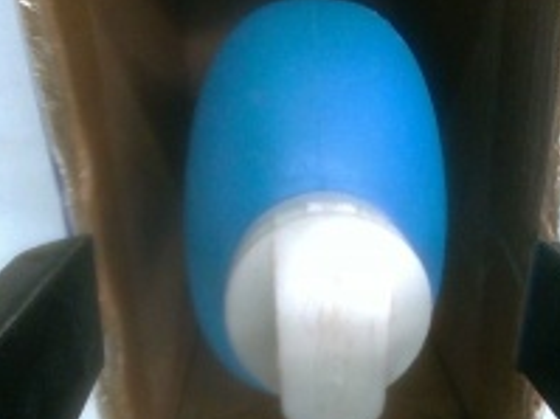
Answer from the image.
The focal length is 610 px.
farthest of the blue bottle at [316, 234] and the spot at pixel [544, 111]:
the spot at pixel [544, 111]
3D distance between the spot at pixel [502, 60] and the blue bottle at [316, 234]:
9cm
the spot at pixel [43, 313] depth estimate:
8cm
the spot at pixel [35, 338] range from camera:
8cm
line length the spot at pixel [524, 372] to the spot at pixel [544, 111]:
5cm
